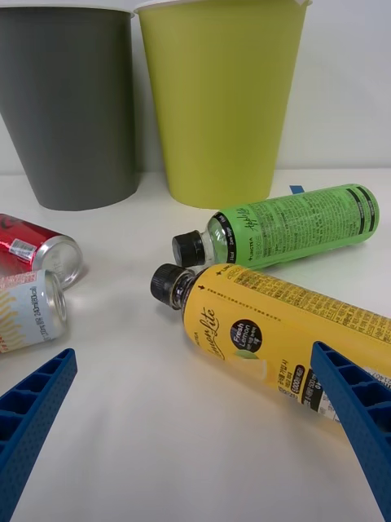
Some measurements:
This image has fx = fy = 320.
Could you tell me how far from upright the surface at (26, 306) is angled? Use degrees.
38
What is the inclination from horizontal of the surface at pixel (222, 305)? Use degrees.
41
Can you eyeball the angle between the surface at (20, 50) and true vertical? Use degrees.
11
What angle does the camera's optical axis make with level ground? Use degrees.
33
